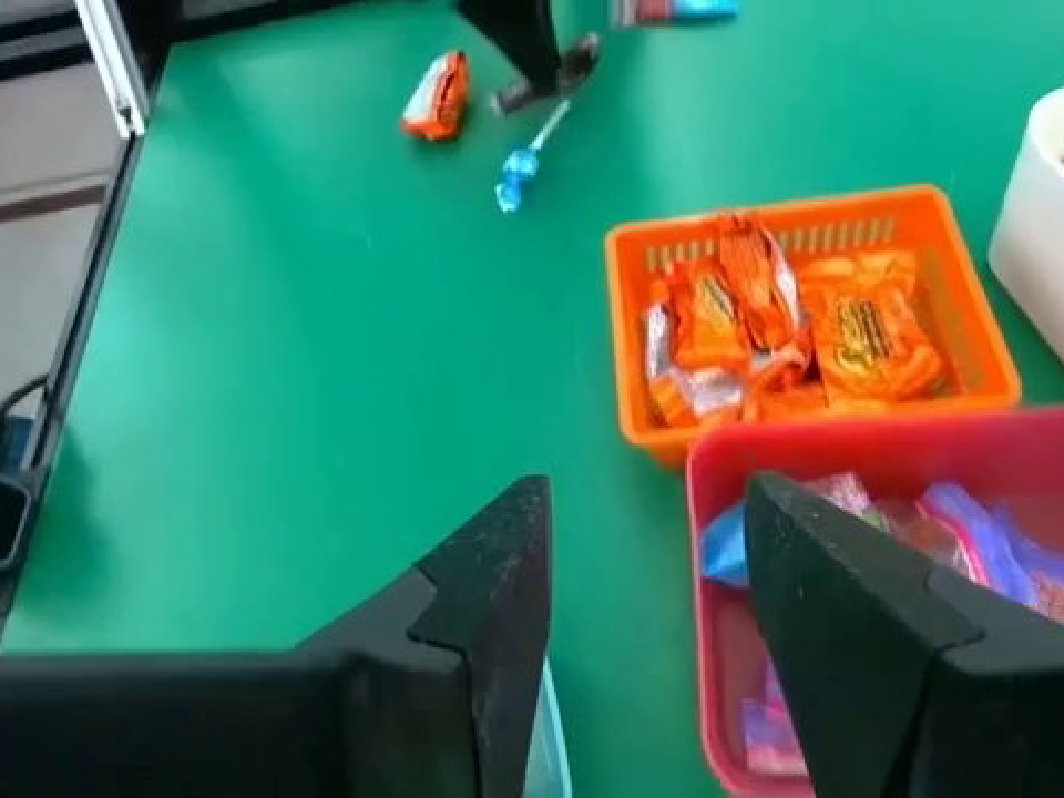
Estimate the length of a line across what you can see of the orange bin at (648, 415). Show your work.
True span ≈ 15.3 cm
Opposite edges: (612, 352), (981, 286)
Span in pixels = √((981 - 612)² + (352 - 286)²) = 375 px
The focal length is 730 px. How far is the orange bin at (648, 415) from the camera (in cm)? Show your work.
Distance = focal length × true span / span in pixels = 730 × 15.3 / 375 = 29.8 cm
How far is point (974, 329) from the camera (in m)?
0.292
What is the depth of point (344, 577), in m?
0.335
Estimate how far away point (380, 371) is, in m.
0.391
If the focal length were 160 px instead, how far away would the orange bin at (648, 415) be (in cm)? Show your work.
Distance = focal length × true span / span in pixels = 160 × 15.3 / 375 = 6.5 cm
